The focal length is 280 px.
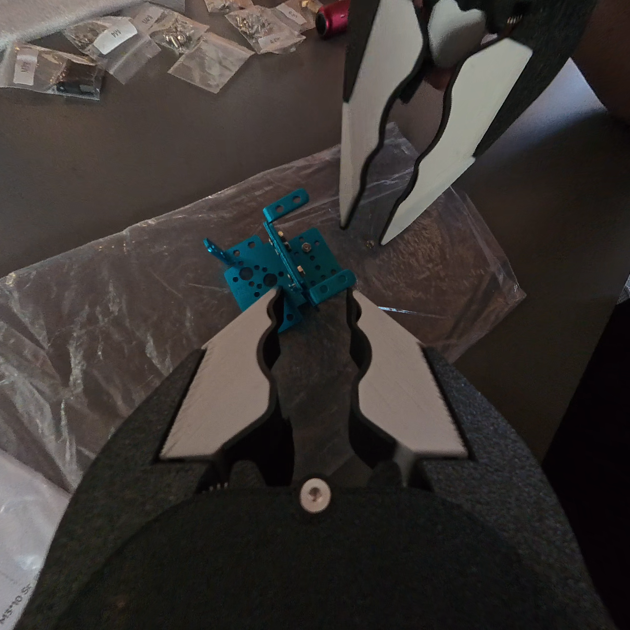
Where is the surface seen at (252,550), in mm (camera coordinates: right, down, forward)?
(-10, 38, 45)

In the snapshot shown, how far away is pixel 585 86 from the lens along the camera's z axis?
29.6cm

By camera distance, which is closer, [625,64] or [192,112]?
[192,112]

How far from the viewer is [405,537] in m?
0.046

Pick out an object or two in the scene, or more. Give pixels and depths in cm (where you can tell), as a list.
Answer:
- red cylinder [332,20]: 23.3 cm
- blue perforated metal bracket assembly [279,269]
- printed sheet [12,557]: 11.2 cm
- dark table [168,141]: 18.5 cm
- clear plastic bag [435,272]

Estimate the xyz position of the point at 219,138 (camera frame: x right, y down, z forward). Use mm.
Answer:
(-66, -123, 193)

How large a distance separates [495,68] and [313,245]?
4.45 inches

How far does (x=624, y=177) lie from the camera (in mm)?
256

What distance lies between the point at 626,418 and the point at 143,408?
0.799 ft

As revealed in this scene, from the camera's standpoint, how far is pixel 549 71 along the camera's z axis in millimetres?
114

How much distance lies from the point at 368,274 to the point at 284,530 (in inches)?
6.00

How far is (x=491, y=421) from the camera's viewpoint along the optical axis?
69 mm

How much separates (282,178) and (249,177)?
22 mm

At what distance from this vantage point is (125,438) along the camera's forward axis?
66 millimetres

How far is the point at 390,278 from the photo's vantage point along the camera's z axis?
0.181m

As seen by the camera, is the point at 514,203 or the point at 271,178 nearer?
the point at 271,178

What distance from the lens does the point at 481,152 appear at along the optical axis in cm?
13.3

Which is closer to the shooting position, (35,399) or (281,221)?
(35,399)
